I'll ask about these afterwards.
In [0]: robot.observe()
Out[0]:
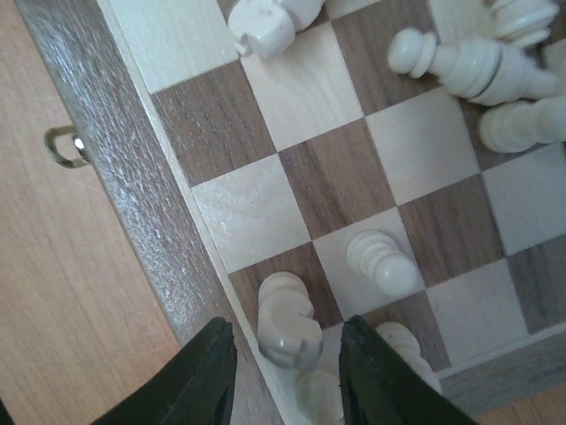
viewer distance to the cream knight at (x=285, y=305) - 90 mm.
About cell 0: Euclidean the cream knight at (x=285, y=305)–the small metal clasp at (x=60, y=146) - 94 mm.
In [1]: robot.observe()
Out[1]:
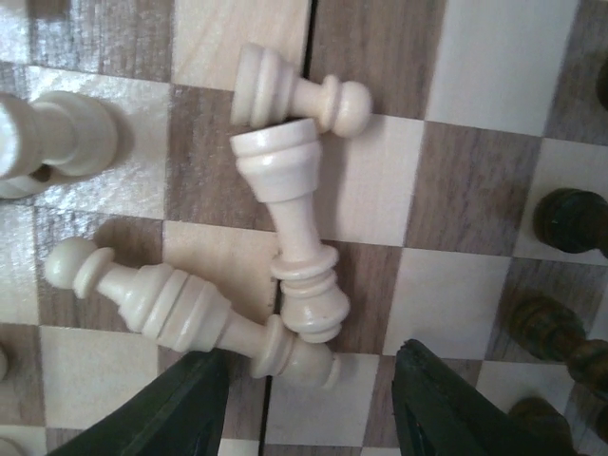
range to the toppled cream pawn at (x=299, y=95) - 73 mm.
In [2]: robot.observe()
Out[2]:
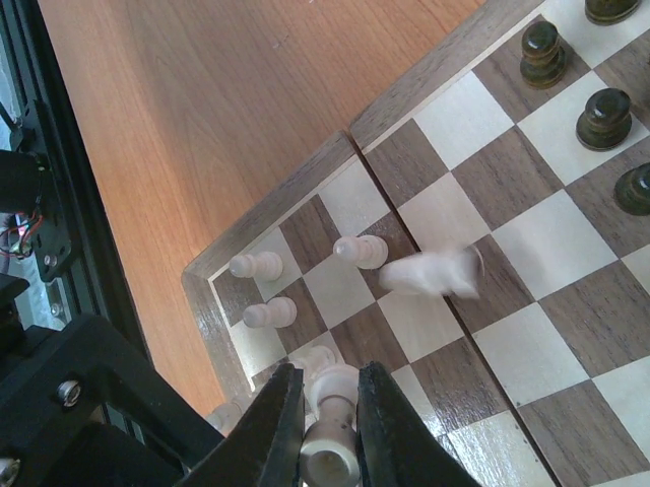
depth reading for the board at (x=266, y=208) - 218 mm.
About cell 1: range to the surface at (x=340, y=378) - 101 mm.
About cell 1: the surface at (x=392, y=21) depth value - 80 mm.
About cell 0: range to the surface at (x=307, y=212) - 112 mm.
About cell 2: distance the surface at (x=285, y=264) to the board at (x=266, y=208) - 33 mm.
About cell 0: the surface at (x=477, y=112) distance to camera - 109 mm.
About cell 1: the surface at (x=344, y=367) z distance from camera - 100 mm.
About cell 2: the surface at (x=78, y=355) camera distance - 109 mm.
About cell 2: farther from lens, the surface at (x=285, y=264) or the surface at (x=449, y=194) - The surface at (x=285, y=264).
